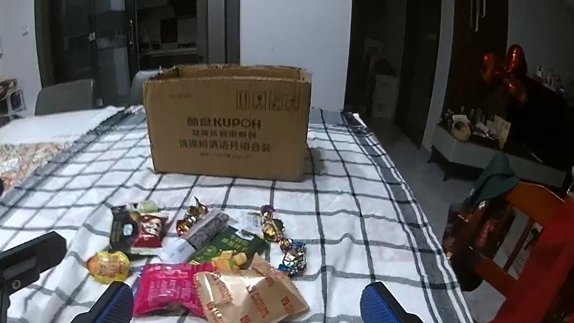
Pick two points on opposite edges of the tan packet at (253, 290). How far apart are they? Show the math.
Physical span ≈ 7.2 cm
Opposite edges: (206, 317), (284, 273)
Span in pixels = √((284 - 206)² + (317 - 273)²) = 90 px
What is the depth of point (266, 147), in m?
0.381
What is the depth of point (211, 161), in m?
0.406
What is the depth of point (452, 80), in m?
1.771
